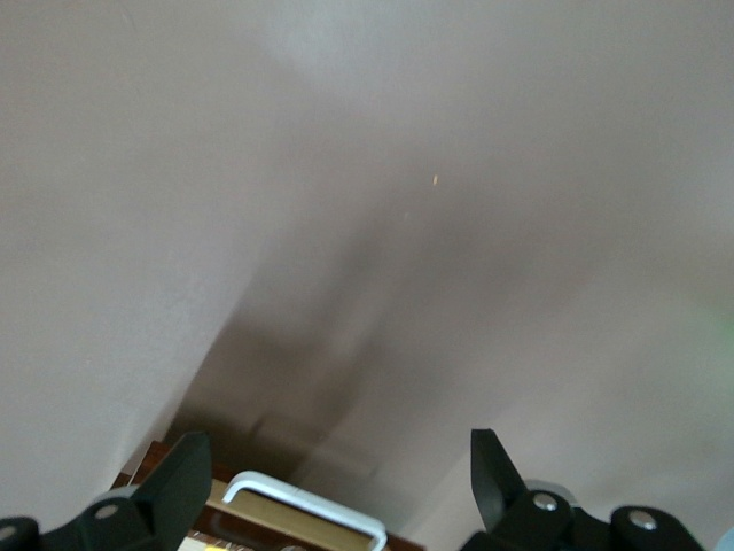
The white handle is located 28.0 cm from the end effector's fingertips.
